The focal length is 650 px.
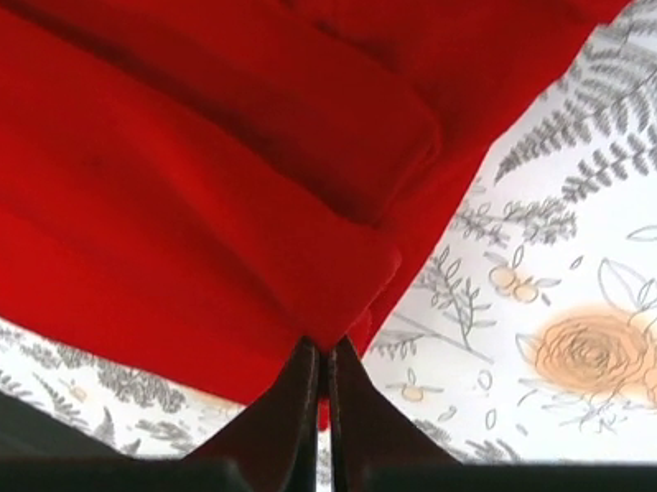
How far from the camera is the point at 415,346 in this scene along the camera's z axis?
0.258 meters

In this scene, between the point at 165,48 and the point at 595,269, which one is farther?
the point at 595,269

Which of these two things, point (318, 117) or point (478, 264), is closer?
point (318, 117)

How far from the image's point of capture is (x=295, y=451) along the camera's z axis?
81 millimetres

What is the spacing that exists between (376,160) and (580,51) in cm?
6.2

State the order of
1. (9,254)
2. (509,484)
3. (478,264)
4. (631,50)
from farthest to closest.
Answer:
(9,254), (478,264), (631,50), (509,484)

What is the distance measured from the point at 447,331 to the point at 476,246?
4.4cm

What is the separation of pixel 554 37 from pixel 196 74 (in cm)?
9.8

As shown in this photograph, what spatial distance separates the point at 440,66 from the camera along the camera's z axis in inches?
6.89

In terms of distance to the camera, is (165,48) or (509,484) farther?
(165,48)

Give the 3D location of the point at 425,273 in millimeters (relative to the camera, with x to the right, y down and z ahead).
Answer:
(35, 10, 234)

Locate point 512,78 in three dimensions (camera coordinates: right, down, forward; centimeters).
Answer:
(4.8, -4.4, 17.0)

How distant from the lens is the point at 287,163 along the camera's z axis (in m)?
0.191

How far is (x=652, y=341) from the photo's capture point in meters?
0.225

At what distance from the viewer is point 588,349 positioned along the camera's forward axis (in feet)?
0.772

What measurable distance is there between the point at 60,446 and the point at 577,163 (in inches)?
13.66

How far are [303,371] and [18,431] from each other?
35.2cm

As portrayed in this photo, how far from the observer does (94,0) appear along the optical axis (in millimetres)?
187

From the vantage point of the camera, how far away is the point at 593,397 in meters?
0.249

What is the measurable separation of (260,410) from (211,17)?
12.5 cm

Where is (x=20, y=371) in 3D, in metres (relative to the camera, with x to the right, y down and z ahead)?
(-0.169, 0.069, 0.353)

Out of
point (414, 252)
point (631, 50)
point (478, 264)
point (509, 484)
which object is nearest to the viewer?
point (509, 484)

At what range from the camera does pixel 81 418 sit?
36.6cm
